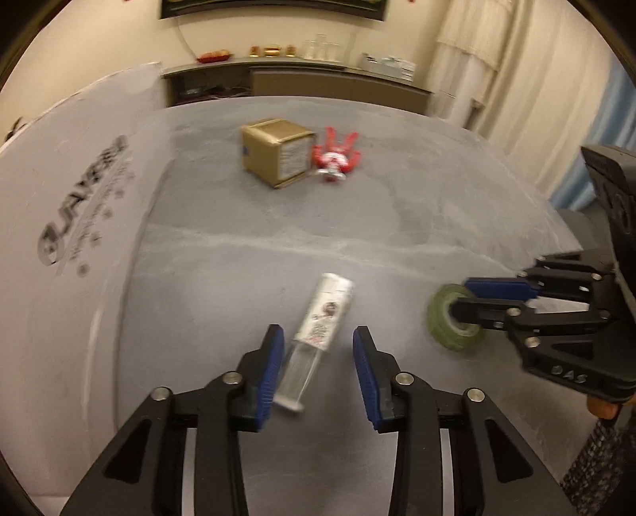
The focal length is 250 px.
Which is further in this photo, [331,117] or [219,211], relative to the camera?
[331,117]

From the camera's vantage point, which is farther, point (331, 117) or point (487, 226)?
point (331, 117)

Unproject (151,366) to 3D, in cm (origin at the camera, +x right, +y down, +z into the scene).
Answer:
(-9.6, 5.6, 10.9)

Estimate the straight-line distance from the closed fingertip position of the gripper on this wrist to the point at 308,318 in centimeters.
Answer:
1.0

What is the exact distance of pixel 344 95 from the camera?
1189 mm

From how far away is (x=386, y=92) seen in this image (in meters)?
1.201

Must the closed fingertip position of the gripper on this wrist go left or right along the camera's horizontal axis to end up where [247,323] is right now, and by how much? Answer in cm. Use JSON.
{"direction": "left", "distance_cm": 4.1}

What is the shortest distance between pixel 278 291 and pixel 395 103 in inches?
65.45

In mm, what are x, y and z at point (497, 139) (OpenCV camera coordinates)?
(1324, -954, 1247)

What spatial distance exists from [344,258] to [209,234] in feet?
0.335

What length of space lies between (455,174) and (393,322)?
0.277 m

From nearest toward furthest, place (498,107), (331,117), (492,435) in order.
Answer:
(492,435), (331,117), (498,107)

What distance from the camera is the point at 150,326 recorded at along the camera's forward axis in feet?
0.401

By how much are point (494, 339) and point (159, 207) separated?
302mm

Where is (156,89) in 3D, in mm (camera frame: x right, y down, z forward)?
(-151, -169, 144)

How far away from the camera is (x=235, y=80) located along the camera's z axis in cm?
120.2

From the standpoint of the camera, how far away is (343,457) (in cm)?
9.7

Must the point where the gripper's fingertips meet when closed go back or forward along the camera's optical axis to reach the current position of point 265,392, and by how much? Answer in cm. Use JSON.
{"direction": "back", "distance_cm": 5.6}

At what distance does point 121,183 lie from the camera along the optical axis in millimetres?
119

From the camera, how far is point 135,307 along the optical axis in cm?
12.7

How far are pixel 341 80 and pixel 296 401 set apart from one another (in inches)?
60.27

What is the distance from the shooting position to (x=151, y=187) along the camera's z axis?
174 mm

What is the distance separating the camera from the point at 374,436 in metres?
0.105

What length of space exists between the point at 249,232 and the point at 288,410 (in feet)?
0.412

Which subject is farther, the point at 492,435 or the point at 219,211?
the point at 219,211

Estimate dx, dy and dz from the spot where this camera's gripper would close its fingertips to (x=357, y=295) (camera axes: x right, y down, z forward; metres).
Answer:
(0.026, -0.018, 0.026)

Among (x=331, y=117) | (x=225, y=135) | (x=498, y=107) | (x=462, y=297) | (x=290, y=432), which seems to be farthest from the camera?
(x=498, y=107)
